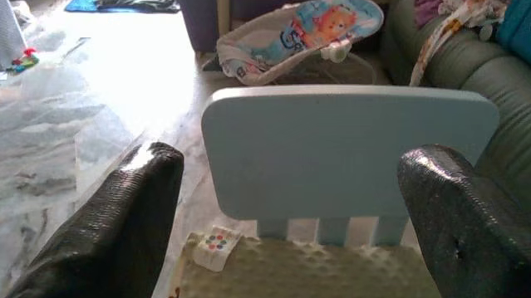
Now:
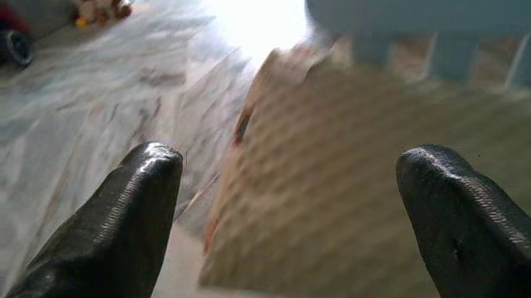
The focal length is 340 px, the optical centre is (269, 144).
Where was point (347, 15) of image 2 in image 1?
[254, 206]
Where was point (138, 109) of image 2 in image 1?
[19, 227]
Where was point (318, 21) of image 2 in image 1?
[230, 210]
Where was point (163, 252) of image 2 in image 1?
on the gripper
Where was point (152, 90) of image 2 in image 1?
[35, 200]
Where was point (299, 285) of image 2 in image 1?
out of view
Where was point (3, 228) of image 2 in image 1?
out of view
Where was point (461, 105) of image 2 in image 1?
[346, 275]
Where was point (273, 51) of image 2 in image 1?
[192, 234]
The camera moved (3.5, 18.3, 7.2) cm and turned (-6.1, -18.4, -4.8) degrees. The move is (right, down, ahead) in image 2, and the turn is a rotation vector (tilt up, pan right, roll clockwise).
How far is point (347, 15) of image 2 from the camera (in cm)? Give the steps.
In image 1: (254, 206)
Lens distortion: small
Corrected for the turn = (254, 206) rotated by (6.1, 18.4, 4.8) degrees = (361, 174)
Disparity in y = 174 − 15 = 159 px
Pixels from centre = 174 − 144 = 30 px
Depth = (focal length × move down − pixels from centre × move ahead) ÷ disparity = (340 × 18.3 − 30 × 7.2) ÷ 159 = (6222 − 216) ÷ 159 = 6006 ÷ 159 = 37.8 cm
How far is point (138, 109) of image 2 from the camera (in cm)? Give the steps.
In image 1: (19, 227)
Lens distortion: small
Corrected for the turn = (19, 227) rotated by (6.1, 18.4, 4.8) degrees = (158, 166)
Disparity in y = 166 − 109 = 57 px
Pixels from centre = 166 − 144 = 22 px
Depth = (focal length × move down − pixels from centre × move ahead) ÷ disparity = (340 × 18.3 − 22 × 7.2) ÷ 57 = (6222 − 158.4) ÷ 57 = 6063.6 ÷ 57 = 106.4 cm
